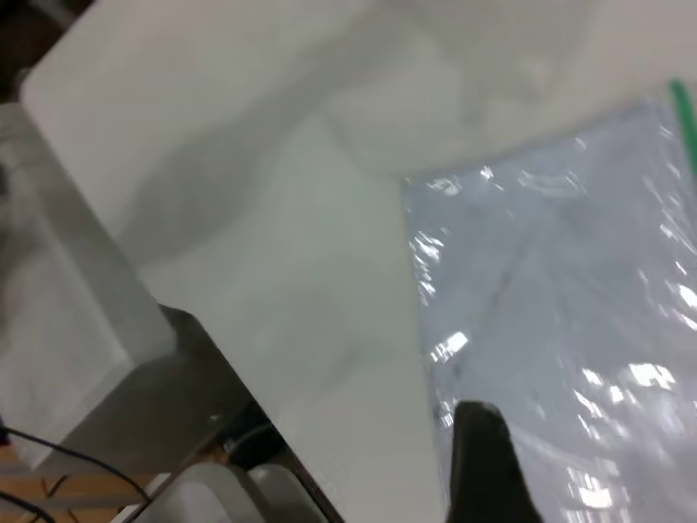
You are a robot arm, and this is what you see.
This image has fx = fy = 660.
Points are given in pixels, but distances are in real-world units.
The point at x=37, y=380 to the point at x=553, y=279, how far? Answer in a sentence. I'd say 82 cm.
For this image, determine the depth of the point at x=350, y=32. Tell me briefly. About 65 cm from the camera.
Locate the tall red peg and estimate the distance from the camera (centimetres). The camera can't see the tall red peg from here.
